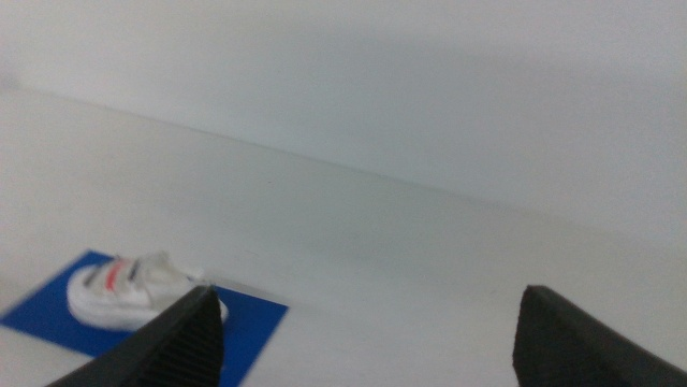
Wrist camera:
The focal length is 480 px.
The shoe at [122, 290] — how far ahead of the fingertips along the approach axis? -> 8.0 in more.
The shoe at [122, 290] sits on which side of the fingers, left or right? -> Should be left.
